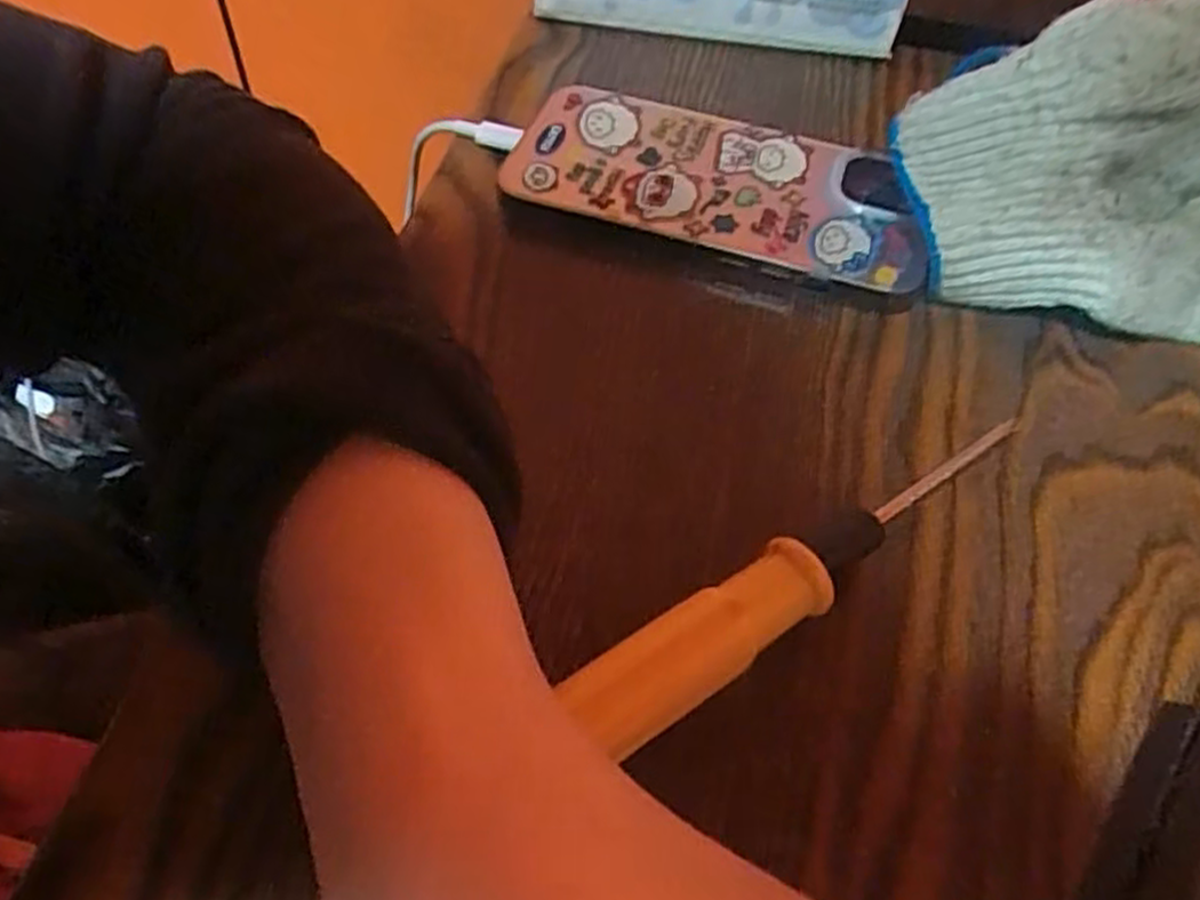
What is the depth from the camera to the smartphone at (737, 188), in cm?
28.4
